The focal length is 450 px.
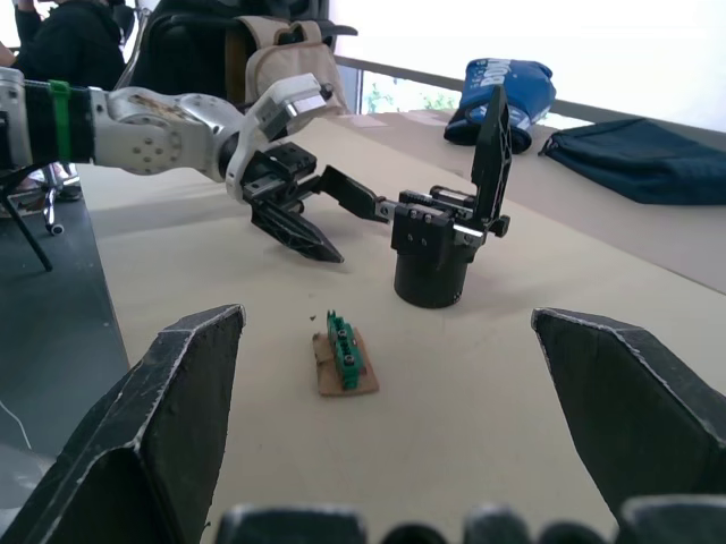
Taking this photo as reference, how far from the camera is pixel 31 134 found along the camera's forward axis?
1.007 feet

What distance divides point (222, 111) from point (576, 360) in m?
0.354

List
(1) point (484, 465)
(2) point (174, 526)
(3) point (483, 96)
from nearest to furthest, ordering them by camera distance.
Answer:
(2) point (174, 526), (1) point (484, 465), (3) point (483, 96)

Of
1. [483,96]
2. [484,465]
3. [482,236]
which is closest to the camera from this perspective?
[484,465]

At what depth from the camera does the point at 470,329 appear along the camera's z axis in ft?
0.914

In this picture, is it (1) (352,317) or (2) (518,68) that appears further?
(2) (518,68)

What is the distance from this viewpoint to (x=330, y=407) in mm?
215

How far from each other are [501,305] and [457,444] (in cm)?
12.8

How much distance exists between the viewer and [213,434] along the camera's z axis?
3.13 inches

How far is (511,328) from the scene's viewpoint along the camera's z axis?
28.3cm

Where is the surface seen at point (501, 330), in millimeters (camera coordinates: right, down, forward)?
(85, 37, 280)

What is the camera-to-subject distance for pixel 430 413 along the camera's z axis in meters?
0.216

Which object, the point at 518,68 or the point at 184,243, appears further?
the point at 518,68

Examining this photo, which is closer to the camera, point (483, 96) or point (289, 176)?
point (289, 176)

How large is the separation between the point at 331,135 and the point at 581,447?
65.9 centimetres

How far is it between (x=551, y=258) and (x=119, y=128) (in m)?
0.354

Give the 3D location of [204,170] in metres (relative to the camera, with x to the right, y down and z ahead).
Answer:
(-0.137, -0.085, 0.378)

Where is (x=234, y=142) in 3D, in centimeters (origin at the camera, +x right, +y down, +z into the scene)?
(-10.4, -10.2, 35.3)

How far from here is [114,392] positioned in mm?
64

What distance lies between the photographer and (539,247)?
388 millimetres

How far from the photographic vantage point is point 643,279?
350 mm

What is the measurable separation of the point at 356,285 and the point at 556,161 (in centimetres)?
47.1

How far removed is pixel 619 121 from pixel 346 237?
0.558 m
